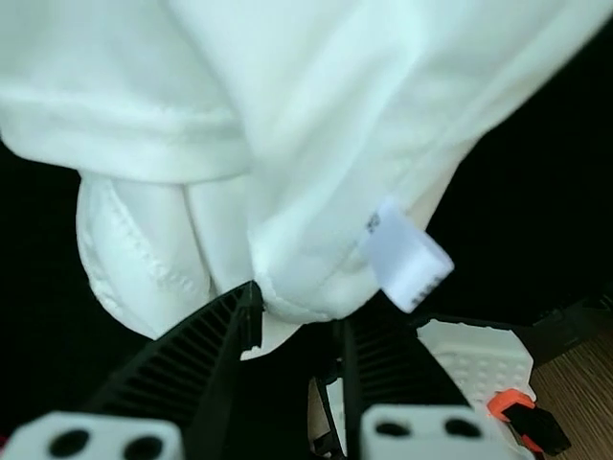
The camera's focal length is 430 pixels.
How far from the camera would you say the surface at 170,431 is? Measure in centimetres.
7.6 centimetres.
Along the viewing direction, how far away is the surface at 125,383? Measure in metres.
0.089 metres.
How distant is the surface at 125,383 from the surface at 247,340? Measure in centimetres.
3.7 centimetres.
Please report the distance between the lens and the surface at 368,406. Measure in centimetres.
8.5 centimetres.
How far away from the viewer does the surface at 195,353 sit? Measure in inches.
3.9 inches.
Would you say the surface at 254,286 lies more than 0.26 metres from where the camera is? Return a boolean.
False
